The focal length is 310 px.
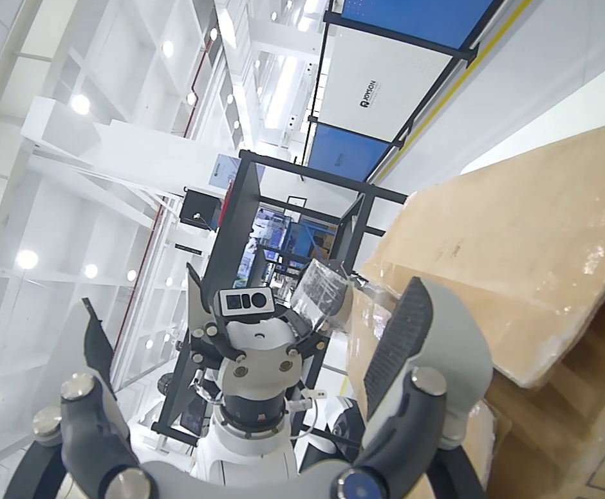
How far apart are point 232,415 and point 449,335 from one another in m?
0.248

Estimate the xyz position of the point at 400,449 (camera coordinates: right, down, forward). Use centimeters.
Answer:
(2.0, 4.1, 6.3)

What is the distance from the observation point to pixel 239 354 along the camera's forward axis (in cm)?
23.7

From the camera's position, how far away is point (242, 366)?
244mm

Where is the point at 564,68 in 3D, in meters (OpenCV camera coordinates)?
(1.103, -0.760, 1.378)

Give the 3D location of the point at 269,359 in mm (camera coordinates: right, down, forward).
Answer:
(-28, 94, 252)

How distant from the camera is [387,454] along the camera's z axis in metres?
0.062

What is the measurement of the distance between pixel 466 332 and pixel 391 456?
0.120ft

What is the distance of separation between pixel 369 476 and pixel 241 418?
0.241 meters

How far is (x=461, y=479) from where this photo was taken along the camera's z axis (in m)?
0.072

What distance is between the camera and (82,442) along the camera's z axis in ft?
0.184

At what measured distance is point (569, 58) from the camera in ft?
4.471

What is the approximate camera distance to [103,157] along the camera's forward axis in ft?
12.608

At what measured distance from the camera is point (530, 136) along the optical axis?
0.492m

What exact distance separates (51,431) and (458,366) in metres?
0.097

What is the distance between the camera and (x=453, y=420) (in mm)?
77

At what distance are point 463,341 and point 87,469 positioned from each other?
89 millimetres
